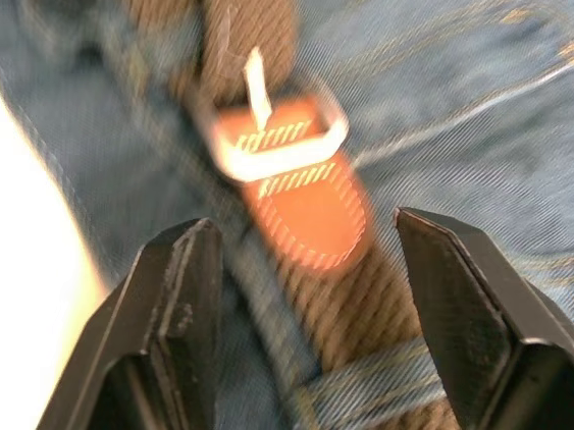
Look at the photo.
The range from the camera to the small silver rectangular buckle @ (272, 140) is 0.114m.
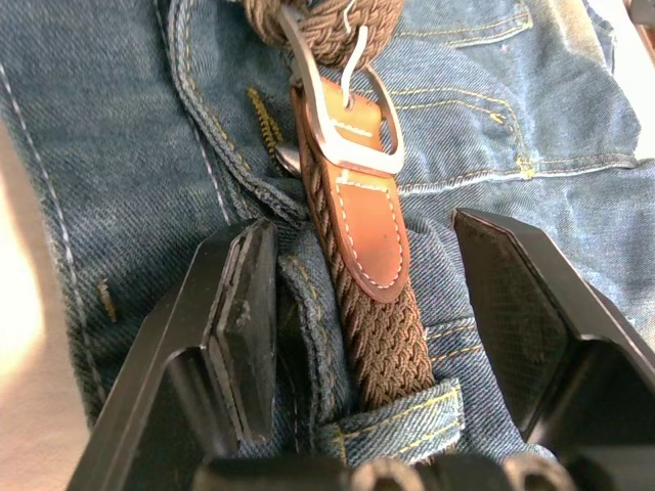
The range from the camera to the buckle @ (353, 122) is 0.103m.
